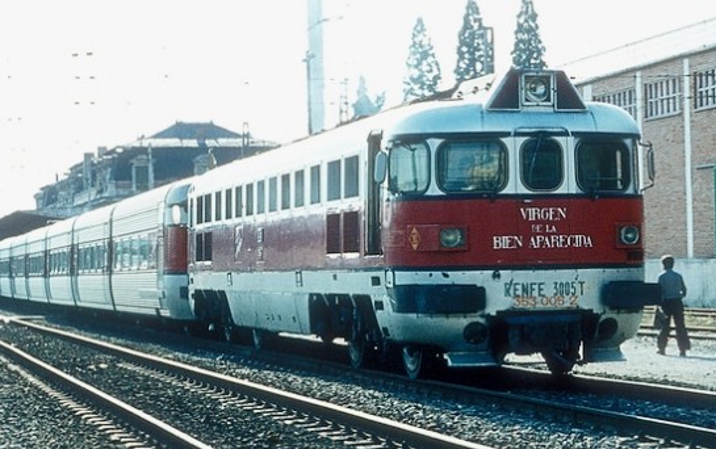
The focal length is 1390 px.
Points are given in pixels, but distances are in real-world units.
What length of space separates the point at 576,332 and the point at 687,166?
2872 centimetres

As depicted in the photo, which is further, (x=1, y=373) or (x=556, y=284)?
(x=1, y=373)

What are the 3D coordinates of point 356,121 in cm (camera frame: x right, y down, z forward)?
(-2, -129, 1742)

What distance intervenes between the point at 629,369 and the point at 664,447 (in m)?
7.73

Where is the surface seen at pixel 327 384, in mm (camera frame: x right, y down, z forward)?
(-342, 1806, 15693)

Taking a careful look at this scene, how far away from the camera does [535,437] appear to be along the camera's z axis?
10.6 m

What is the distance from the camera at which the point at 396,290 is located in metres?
14.1

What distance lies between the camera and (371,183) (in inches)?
600

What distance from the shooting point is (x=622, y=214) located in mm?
14428

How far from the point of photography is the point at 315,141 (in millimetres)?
18044

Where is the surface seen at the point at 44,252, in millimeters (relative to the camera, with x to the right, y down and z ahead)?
(-10297, 930, 45850)

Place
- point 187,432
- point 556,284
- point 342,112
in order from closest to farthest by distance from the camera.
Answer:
point 187,432 < point 556,284 < point 342,112

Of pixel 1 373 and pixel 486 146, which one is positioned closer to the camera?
pixel 486 146

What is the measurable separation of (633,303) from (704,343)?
8.90 meters

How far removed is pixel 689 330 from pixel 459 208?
501 inches

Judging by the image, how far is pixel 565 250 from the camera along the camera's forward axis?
14136 millimetres

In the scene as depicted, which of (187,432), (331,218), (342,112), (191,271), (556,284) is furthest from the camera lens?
(342,112)

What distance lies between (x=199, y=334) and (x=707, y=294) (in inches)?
673

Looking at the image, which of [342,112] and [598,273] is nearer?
[598,273]

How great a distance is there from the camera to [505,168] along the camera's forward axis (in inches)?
562

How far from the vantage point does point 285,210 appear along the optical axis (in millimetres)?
18715

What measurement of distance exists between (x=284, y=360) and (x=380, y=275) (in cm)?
495

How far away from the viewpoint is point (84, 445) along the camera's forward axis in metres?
11.4
